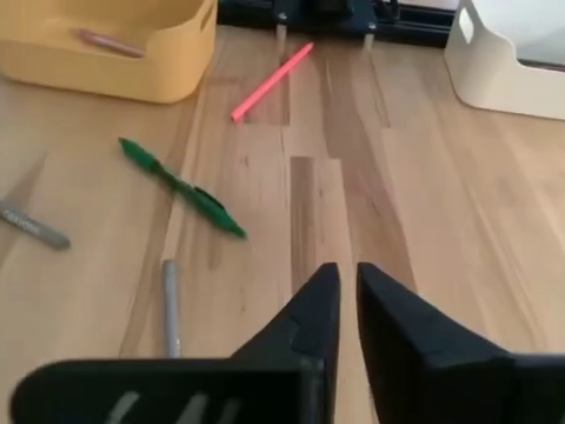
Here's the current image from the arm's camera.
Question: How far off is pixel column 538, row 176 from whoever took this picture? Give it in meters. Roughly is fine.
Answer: About 0.34 m.

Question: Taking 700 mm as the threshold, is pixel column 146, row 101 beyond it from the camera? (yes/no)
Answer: no

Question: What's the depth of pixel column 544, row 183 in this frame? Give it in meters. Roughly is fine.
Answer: I'd say 0.33 m.

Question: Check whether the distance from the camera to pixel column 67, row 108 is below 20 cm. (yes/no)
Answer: no

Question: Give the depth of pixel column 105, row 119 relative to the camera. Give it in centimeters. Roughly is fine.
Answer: 34 cm.

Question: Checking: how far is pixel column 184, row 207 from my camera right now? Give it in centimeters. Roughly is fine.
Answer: Pixel column 184, row 207 sits about 29 cm away.

